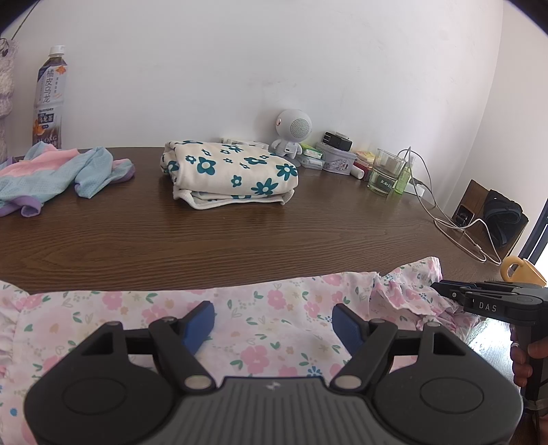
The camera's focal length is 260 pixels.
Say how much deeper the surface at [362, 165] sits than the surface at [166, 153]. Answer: 36.1 centimeters
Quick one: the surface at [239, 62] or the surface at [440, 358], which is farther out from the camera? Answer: The surface at [239, 62]
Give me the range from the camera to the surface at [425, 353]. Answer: 6.6 centimeters
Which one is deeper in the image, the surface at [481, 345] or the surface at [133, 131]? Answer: The surface at [133, 131]
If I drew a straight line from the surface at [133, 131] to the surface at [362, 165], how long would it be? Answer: 59.3 centimeters
